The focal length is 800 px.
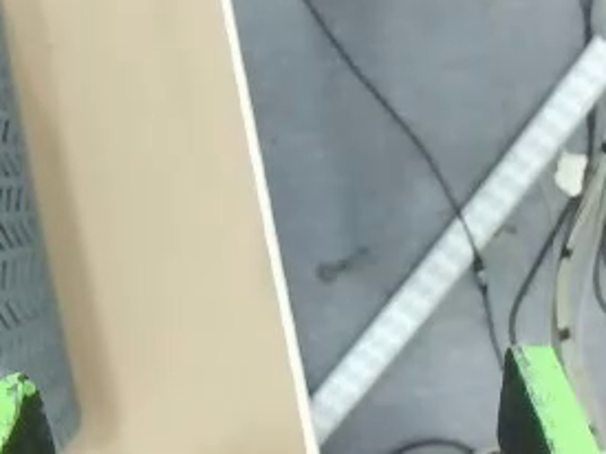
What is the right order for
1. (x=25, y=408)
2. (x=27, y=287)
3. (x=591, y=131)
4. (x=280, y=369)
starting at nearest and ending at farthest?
1. (x=25, y=408)
2. (x=27, y=287)
3. (x=280, y=369)
4. (x=591, y=131)

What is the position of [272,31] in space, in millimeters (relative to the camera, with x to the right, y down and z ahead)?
(-49, -312, 1264)

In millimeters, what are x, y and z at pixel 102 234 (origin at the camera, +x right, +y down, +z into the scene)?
(-102, 4, 402)

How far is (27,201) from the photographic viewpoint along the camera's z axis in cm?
38.8

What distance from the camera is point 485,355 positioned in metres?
1.294

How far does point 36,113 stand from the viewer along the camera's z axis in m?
0.400

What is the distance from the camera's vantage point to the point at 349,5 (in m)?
1.254

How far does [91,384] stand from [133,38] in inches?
7.10

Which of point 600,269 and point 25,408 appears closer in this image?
point 25,408

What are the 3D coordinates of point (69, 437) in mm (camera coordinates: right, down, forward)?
(-119, 108, 389)

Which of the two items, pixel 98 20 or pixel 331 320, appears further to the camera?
pixel 331 320

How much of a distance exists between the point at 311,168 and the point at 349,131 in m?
0.084

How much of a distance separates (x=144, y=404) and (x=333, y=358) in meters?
0.906

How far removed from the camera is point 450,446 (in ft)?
4.297

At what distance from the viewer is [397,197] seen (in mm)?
1271

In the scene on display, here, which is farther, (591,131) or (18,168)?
(591,131)

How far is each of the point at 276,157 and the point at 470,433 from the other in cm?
56.1

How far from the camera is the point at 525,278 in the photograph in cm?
127.9

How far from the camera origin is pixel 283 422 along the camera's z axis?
40.1 centimetres

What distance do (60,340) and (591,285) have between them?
1.060 meters

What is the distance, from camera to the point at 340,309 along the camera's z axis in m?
1.288

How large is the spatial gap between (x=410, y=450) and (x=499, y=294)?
30.2cm

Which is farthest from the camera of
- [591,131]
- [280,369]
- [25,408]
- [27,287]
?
[591,131]
